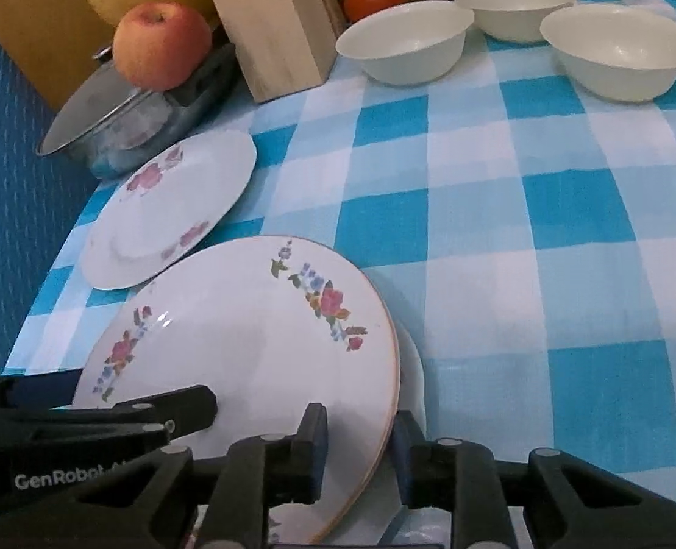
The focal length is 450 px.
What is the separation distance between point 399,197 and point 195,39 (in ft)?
0.722

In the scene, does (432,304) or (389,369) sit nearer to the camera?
(389,369)

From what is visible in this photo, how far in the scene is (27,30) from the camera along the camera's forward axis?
1.762ft

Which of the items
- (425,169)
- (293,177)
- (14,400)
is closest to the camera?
(14,400)

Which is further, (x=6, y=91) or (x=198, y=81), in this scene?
(x=6, y=91)

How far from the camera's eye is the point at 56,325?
34.3cm

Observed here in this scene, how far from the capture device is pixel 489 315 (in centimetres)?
20.4

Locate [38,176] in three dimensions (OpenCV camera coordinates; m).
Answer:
(-0.587, -0.205, 0.741)

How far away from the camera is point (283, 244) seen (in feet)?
0.688

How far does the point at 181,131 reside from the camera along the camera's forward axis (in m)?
0.438

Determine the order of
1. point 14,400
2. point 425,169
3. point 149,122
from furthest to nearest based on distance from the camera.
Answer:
point 149,122, point 425,169, point 14,400

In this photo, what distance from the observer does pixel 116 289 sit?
0.307m

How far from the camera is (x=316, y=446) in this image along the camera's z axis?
104 millimetres

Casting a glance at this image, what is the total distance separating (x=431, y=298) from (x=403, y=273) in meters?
0.023

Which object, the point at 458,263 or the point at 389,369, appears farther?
the point at 458,263

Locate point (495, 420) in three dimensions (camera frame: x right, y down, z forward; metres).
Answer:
(0.065, 0.060, 0.173)

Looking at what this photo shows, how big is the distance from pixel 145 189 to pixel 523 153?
1.054 feet

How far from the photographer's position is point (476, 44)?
36.5 cm

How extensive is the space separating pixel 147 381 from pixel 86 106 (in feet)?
1.405

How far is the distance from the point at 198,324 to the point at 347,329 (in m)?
0.086

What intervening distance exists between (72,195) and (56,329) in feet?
2.044

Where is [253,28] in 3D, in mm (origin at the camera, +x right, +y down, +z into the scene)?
(-78, -228, 372)

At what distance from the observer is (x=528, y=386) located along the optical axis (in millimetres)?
177
